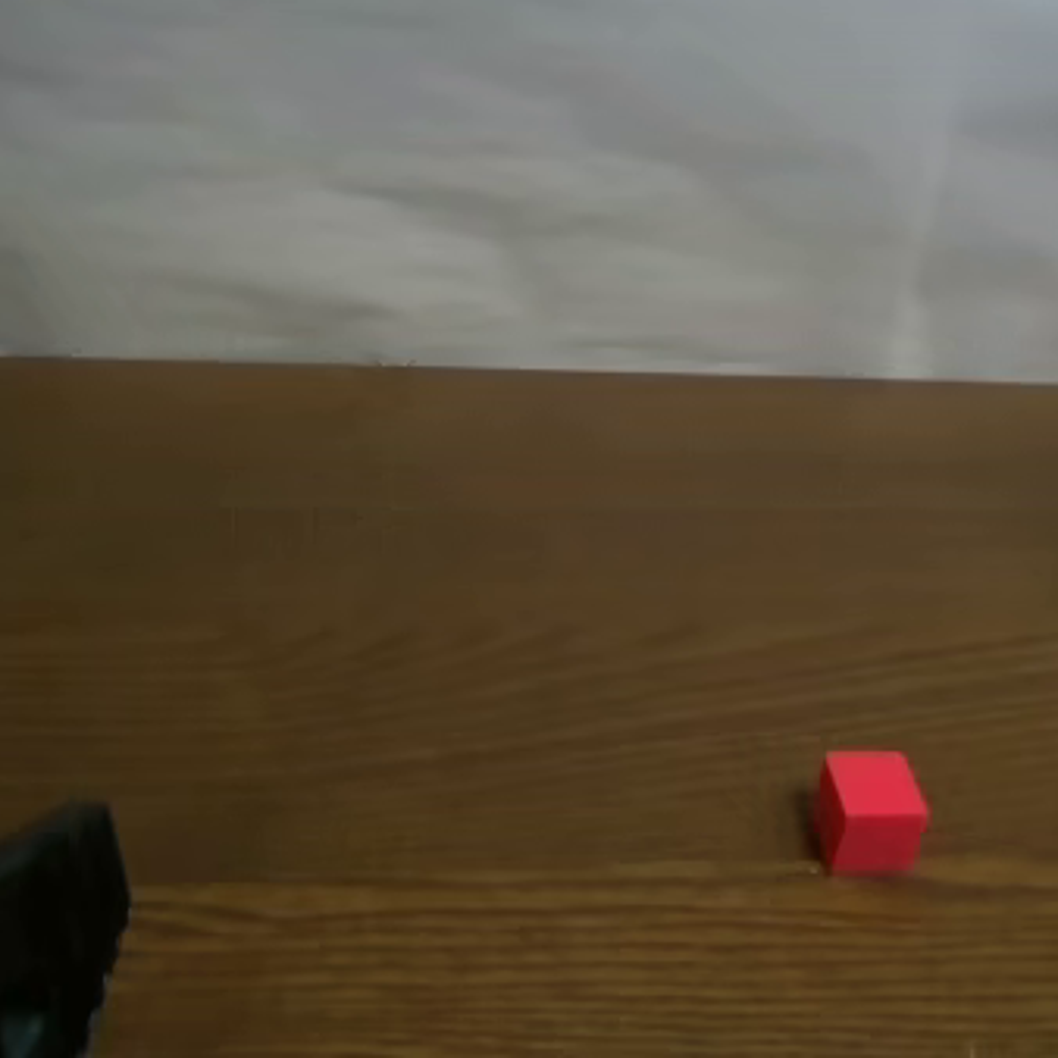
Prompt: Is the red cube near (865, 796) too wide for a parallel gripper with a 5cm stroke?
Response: no

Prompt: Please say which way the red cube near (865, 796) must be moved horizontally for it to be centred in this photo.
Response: left

